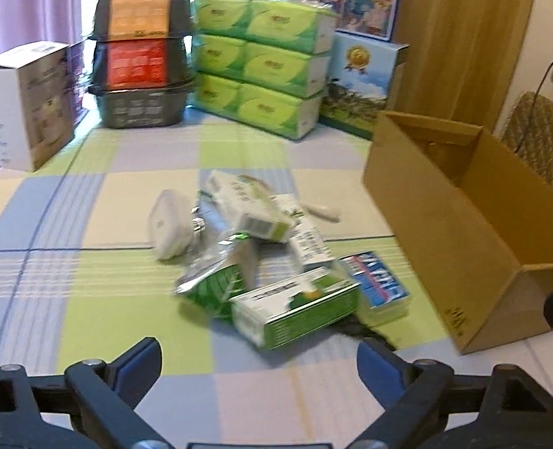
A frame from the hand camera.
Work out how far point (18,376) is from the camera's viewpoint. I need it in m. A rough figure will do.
around 0.07 m
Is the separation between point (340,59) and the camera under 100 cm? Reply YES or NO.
YES
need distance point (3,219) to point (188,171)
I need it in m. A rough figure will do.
around 0.29 m
